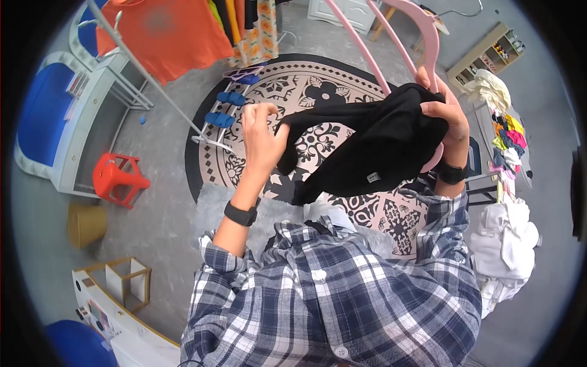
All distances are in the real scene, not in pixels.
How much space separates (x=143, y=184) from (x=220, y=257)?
1467 millimetres

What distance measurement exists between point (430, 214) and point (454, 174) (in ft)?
0.324

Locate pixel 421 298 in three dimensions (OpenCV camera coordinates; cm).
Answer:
(13.9, 11.8, 15.4)

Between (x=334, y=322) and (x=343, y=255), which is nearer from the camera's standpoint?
(x=334, y=322)

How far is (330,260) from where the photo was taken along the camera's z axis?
22.4 cm

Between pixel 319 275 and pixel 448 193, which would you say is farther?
pixel 448 193

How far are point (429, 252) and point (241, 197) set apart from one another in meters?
0.320

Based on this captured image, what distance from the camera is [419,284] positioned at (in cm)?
18.0

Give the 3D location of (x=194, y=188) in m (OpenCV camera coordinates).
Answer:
(-0.773, -0.036, 1.248)

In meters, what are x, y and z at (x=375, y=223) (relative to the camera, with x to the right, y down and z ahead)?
(0.581, 0.225, 1.324)

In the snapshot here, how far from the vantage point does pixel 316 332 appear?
13.5cm

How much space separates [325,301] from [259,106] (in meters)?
0.283

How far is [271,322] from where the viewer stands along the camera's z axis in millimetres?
160

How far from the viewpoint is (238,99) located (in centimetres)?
118.2

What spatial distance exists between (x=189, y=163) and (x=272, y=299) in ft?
4.714

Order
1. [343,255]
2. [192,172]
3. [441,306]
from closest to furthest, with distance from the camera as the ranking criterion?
[441,306] < [343,255] < [192,172]

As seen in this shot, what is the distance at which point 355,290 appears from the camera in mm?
176

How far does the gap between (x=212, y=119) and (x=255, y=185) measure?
1160 mm

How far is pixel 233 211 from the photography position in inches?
12.04

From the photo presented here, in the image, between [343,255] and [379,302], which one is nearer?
[379,302]

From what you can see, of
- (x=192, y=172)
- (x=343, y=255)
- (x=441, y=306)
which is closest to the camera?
(x=441, y=306)

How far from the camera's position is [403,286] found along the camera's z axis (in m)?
0.178

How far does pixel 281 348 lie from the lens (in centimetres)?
13.3
